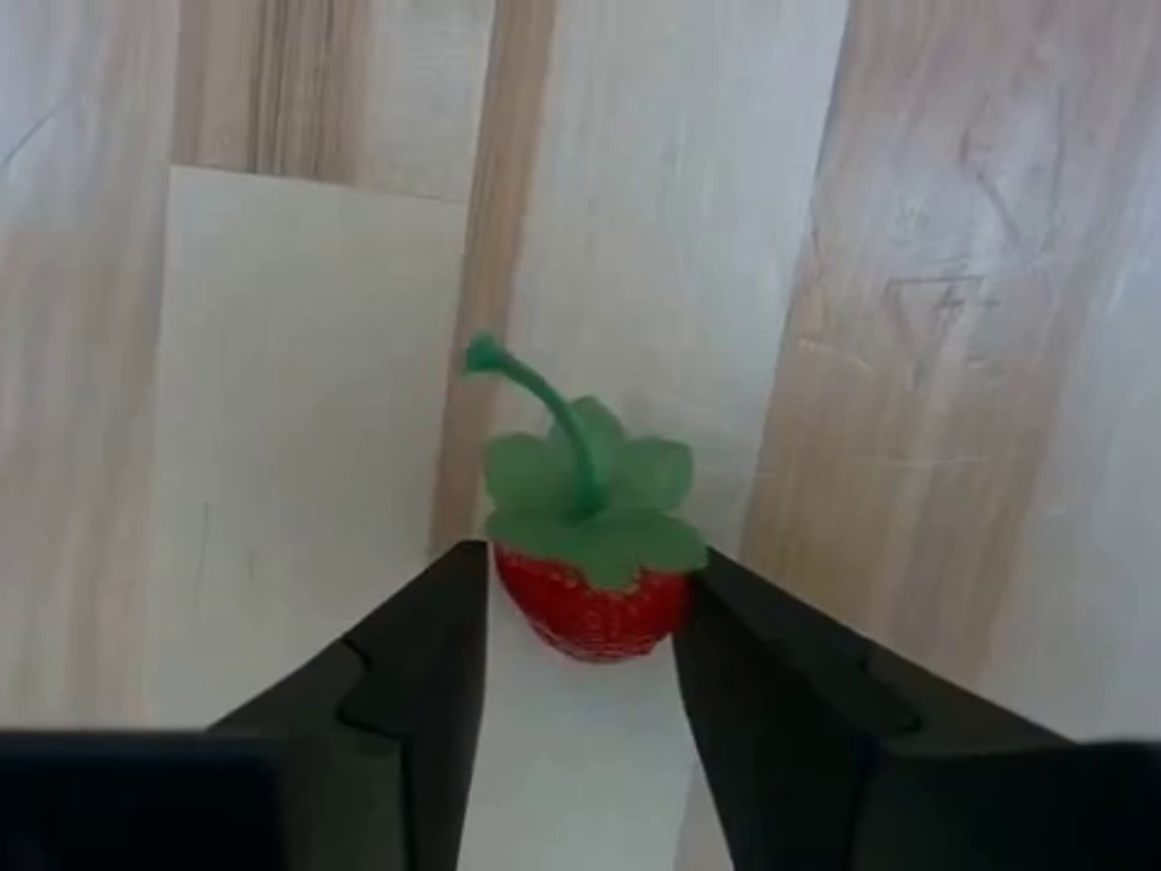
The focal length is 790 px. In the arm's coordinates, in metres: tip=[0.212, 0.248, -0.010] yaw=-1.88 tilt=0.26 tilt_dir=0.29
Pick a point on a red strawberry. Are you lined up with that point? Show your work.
Red strawberry: at (605, 625)
Spot straight below the gripper: (582, 574)
Gap right in the picture ~ 0.003 m
Gap up in the picture ~ -0.002 m
Picture right, in the arm's axes = (cos(yaw), sin(yaw)) = (cos(-1.88), sin(-1.88)) = (-0.304, -0.953)
Picture up, in the arm's axes = (-sin(yaw), cos(yaw)) = (0.953, -0.304)
Move = gap right * picture right + gap up * picture up = 0.003 * (-0.304, -0.953) + (-0.002) * (0.953, -0.304) = (-0.003, -0.002) m
Target = tip + move = (0.212, 0.248) + (-0.003, -0.002) = (0.209, 0.246) m
Distance to move = sqrt((-0.003)**2 + (-0.002)**2) = 0.004 m
Lined up (within 0.02 m)? 0.004 < 0.02, so yes
